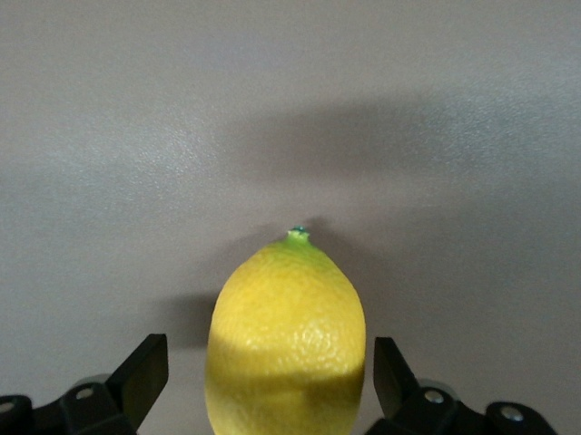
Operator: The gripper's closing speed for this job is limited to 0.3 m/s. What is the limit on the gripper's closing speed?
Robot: The closing speed is limited to 0.3 m/s.
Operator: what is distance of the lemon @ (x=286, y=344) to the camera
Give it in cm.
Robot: 11.7
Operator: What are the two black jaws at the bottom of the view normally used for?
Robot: Gripping and holding objects
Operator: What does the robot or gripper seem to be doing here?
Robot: Picking up or holding a lemon
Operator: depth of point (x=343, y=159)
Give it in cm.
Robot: 15.6
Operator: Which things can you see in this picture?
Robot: A lemon and two black gripper fingers are in view against a plain grey surface.
